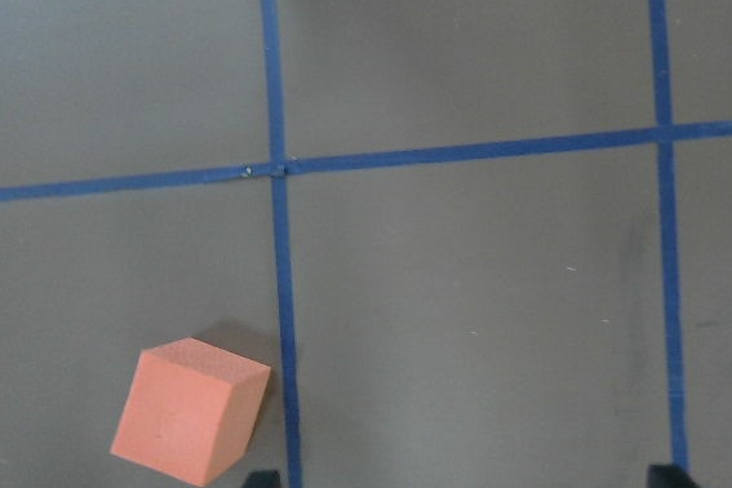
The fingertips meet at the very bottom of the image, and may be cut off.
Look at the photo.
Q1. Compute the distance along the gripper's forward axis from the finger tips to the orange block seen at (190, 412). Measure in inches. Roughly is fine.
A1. That'd be 7 inches.

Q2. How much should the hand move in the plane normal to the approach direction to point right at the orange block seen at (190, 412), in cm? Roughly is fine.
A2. Shift 14 centimetres left and 4 centimetres down.

